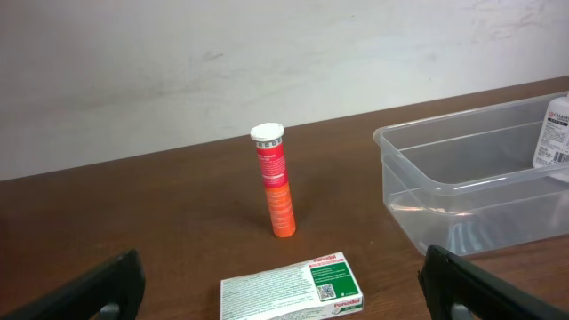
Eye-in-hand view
Input: Should the robot shift its gripper right or left to make more space between the gripper and the box located at [473, 203]?
Output: left
Input: Which direction in the image should the white bottle move to be in line with the gripper? Say right or left.
Output: left
Input: Is the box located at [473, 203] a place that the white bottle reaches by moving closer to the camera or farther from the camera?
Output: closer
Input: The box located at [473, 203] doesn't move. Which direction in the frame, up or down, does the white bottle have to travel to reach it?
Output: down
